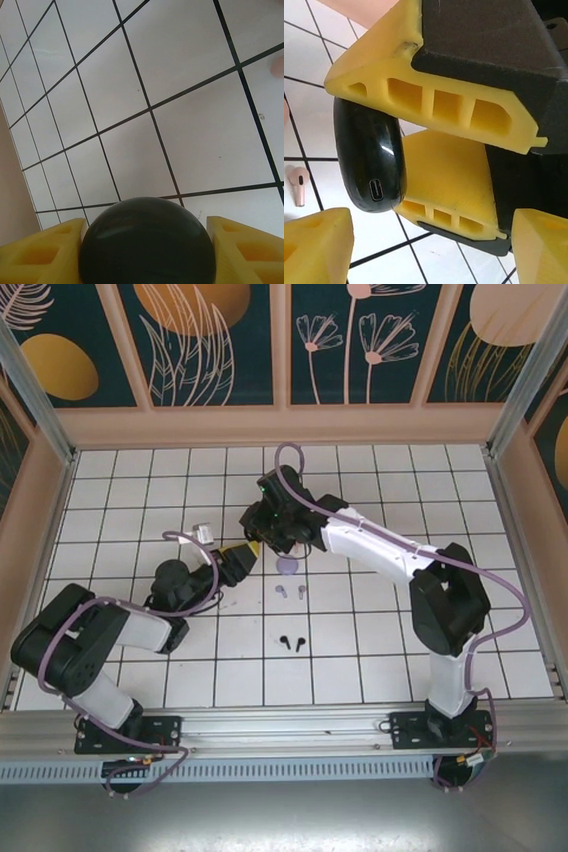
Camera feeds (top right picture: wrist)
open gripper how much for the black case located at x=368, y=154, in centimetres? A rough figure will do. about 2 centimetres
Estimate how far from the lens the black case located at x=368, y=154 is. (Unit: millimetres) about 91 millimetres
